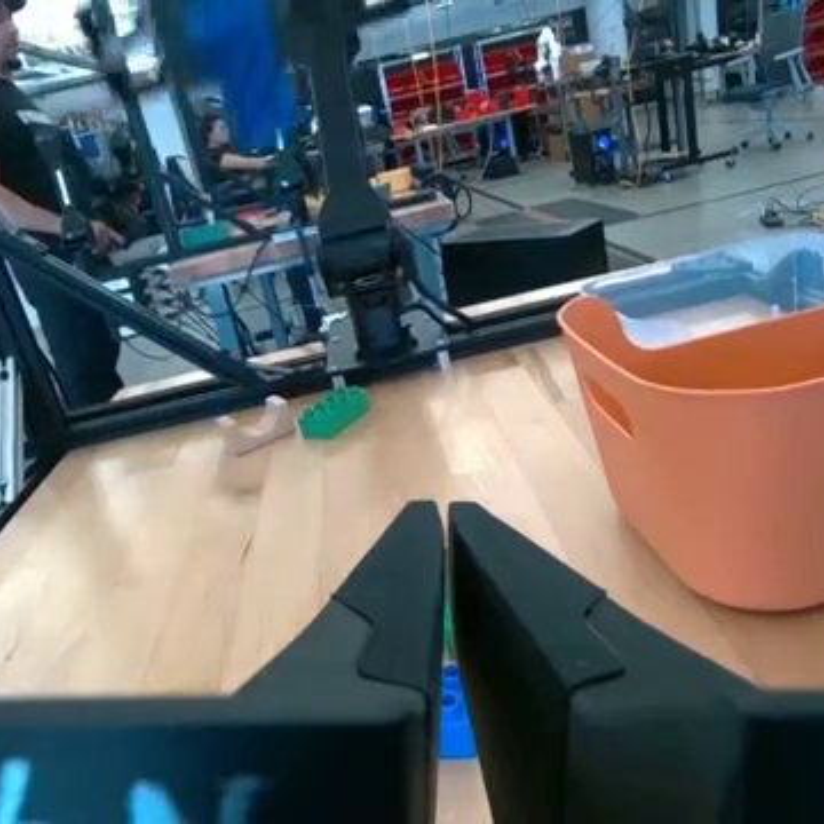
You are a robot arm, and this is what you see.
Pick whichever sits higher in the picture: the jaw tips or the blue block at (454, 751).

the jaw tips

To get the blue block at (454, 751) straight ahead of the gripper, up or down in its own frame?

down

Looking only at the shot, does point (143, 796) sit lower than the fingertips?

yes

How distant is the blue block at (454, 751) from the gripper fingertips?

about 21.9 cm

